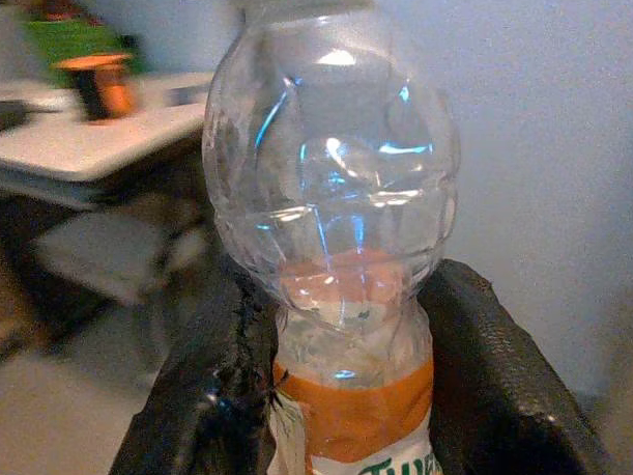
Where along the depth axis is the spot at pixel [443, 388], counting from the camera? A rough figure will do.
0.07 meters
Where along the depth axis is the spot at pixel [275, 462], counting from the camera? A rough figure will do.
0.07 meters
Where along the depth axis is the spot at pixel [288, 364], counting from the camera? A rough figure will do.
0.07 meters
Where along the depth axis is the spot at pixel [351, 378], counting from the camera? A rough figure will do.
0.07 meters
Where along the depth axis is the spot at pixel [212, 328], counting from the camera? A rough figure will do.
0.07 meters
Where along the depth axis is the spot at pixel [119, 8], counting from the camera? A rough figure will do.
0.95 meters
